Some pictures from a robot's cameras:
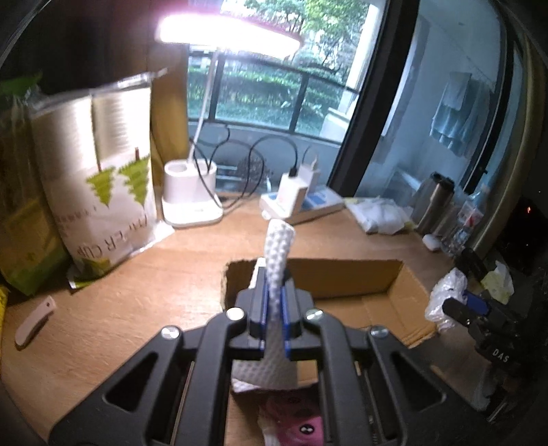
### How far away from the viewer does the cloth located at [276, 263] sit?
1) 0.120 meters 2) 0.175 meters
1

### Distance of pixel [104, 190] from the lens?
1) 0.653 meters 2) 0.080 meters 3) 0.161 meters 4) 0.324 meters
3

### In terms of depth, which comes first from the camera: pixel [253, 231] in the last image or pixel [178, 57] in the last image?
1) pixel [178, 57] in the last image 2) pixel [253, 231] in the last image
1

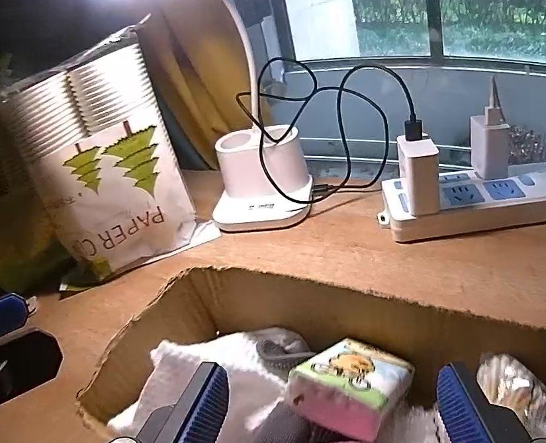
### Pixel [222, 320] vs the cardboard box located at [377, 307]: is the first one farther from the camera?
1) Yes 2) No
1

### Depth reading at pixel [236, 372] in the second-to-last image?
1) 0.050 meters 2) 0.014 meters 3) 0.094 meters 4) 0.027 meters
3

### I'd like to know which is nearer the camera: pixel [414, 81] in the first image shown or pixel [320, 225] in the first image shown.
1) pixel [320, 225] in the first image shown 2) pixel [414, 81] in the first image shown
1

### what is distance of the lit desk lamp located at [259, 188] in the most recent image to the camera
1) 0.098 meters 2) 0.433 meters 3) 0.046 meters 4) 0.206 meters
2

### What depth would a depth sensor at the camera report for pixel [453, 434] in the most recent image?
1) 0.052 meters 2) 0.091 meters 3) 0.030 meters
2

